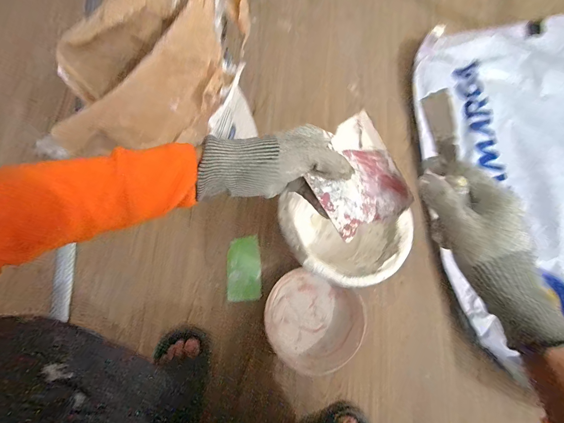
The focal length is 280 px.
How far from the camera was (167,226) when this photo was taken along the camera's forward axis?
0.730 m

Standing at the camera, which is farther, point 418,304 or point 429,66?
point 429,66

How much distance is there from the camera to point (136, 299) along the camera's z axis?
2.236 feet

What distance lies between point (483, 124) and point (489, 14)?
46.0 cm

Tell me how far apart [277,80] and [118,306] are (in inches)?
29.38

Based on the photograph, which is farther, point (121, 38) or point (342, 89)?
point (342, 89)

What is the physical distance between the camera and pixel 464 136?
2.466ft

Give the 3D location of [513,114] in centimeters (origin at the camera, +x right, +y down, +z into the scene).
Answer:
(66.1, -27.6, 79.5)

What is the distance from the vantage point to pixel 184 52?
0.404 m

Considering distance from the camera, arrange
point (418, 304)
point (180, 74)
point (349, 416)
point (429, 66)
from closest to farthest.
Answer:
point (180, 74) → point (349, 416) → point (418, 304) → point (429, 66)

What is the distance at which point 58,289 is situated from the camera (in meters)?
0.661

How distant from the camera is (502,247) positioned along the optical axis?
244 millimetres

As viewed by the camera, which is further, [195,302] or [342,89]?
[342,89]

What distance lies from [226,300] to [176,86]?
0.466 m

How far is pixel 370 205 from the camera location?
32.3 centimetres

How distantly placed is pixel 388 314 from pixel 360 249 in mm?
160

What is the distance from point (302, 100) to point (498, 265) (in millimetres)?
687

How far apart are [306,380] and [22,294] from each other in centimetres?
64.7

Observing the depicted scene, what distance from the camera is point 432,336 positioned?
64.0 cm

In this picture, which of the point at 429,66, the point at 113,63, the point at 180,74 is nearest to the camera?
the point at 180,74

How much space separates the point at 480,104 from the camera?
30.91 inches

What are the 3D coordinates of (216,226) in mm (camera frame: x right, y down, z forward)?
(-171, 40, 720)

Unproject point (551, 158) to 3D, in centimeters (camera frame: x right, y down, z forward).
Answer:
(70.2, -13.8, 72.4)
